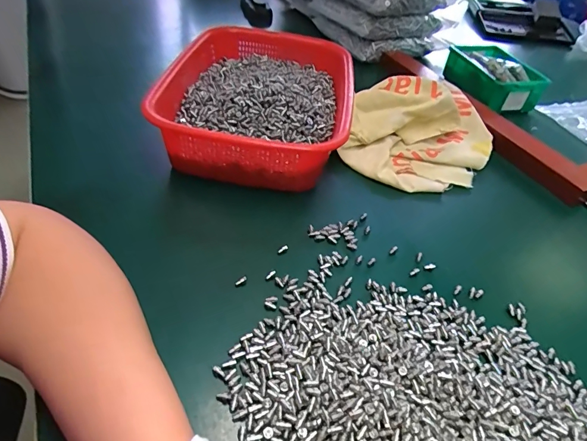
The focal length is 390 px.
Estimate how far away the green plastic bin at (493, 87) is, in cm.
63.9
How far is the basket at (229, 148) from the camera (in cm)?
48.4
